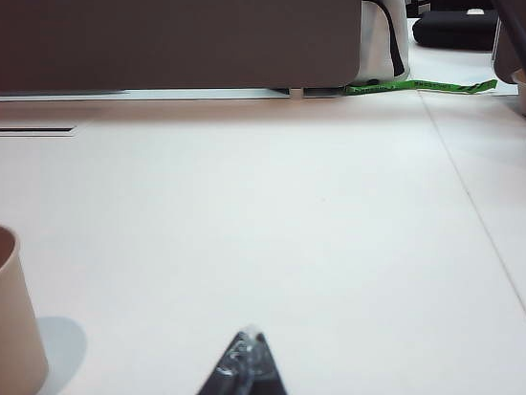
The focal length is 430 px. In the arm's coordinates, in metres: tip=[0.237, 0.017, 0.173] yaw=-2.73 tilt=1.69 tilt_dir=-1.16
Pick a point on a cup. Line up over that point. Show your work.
Cup: at (11, 359)
Where the gripper would land: below the image
Gap right in the image ≈ -0.154 m
Gap up in the image ≈ 0.099 m
Image right, in the arm's axes = (cos(yaw), sin(yaw)) = (cos(-2.73), sin(-2.73)) = (-0.916, -0.400)
Image up, in the arm's axes = (-sin(yaw), cos(yaw)) = (0.400, -0.916)
Move = gap right * image right + gap up * image up = -0.154 * (-0.916, -0.400) + 0.099 * (0.400, -0.916) = (0.181, -0.029) m
Target = tip + move = (0.237, 0.017) + (0.181, -0.029) = (0.418, -0.012) m
Distance to move = sqrt(0.181^2 + (-0.029)^2) = 0.183 m
Lined up already (within 0.02 m)? 0.183 >= 0.02, so no
